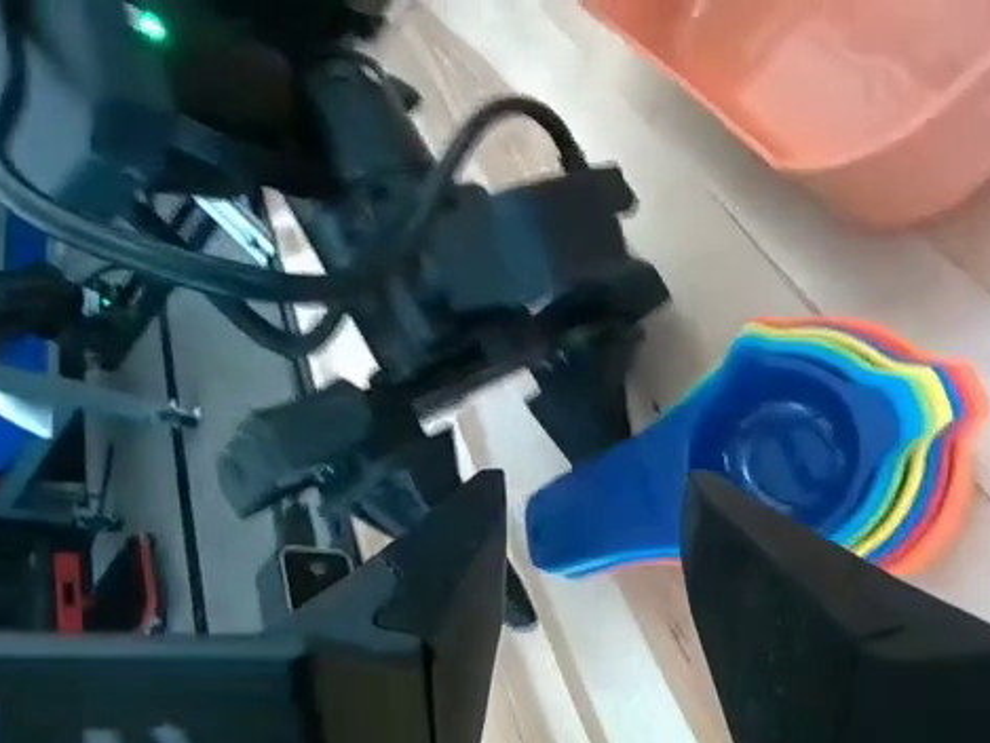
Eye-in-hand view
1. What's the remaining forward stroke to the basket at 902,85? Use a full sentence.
Looking down the gripper's axis, the fingertips are behind the basket at 902,85 by 19.9 centimetres.
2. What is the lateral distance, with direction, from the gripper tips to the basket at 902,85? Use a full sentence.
Laterally, the basket at 902,85 lies away from the gripper tips by 13.6 centimetres right.
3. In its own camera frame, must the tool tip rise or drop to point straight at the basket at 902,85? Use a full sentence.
From the wrist cam's viewpoint, getting the tool on the basket at 902,85 means going up.
